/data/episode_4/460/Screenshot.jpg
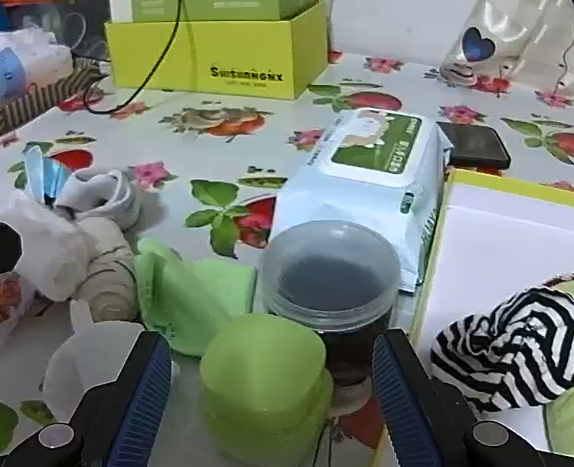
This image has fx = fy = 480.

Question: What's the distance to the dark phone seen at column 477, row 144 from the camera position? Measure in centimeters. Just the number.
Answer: 43.5

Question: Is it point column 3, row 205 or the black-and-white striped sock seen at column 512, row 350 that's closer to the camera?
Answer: black-and-white striped sock seen at column 512, row 350

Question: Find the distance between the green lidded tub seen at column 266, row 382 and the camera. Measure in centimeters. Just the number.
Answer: 18.1

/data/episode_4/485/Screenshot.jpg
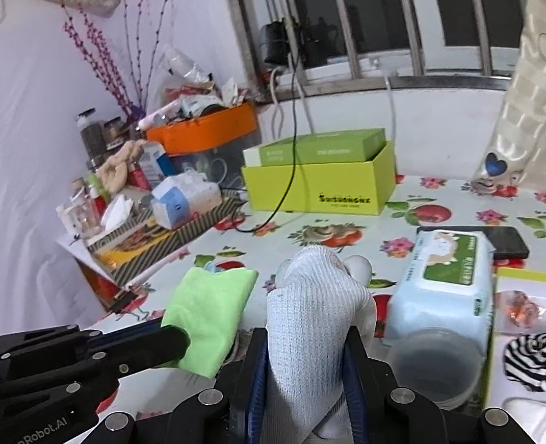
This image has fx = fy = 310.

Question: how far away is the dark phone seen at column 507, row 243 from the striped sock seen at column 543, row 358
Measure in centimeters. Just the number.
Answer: 22.1

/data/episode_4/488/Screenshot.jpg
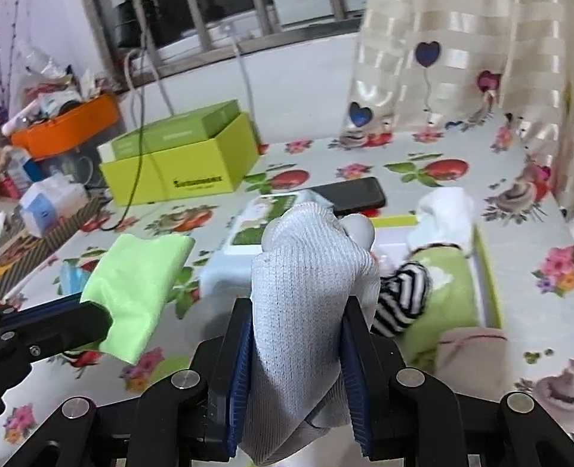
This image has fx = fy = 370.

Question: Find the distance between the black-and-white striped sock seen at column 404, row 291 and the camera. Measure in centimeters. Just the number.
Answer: 27.4

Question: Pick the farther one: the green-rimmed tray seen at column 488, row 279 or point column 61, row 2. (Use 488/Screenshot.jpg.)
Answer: point column 61, row 2

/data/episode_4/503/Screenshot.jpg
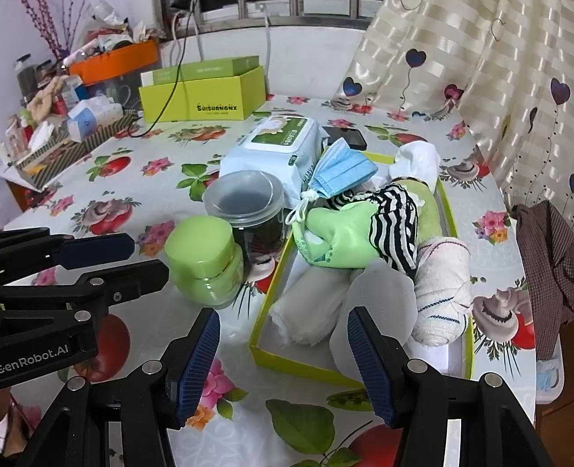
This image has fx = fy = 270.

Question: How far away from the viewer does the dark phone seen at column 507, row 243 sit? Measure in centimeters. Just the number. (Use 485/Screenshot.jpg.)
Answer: 34.2

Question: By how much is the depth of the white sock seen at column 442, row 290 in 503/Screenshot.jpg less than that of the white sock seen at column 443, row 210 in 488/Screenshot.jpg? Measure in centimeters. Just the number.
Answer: 15.0

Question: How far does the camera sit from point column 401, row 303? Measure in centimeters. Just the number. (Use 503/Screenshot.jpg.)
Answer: 15.5

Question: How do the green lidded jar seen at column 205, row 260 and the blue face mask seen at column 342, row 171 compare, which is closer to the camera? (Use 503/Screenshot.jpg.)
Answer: green lidded jar

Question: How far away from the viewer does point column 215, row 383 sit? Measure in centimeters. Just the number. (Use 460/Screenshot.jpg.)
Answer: 18.3

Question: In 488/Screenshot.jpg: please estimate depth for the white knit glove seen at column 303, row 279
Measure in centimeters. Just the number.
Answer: 10.6

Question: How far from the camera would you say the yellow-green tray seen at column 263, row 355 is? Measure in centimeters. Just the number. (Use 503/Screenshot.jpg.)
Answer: 16.4

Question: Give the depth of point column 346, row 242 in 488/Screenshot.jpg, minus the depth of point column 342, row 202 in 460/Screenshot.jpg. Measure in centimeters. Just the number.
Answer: -16.3

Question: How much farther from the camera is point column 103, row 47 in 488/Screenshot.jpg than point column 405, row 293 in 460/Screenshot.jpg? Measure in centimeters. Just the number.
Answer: 44.4

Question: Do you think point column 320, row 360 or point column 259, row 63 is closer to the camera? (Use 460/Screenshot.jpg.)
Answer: point column 320, row 360

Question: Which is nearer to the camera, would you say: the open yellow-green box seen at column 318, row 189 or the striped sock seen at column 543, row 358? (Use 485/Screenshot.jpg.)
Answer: striped sock

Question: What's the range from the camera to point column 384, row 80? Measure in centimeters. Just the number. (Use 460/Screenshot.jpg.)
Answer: 59.9

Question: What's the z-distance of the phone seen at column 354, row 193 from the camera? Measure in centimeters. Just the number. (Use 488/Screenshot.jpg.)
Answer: 48.3

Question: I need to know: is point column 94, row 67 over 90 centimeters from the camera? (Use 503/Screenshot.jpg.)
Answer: No

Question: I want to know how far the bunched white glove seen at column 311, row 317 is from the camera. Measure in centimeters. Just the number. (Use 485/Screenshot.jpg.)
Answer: 10.0

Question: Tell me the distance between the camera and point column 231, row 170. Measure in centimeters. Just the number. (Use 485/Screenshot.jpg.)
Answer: 80.2

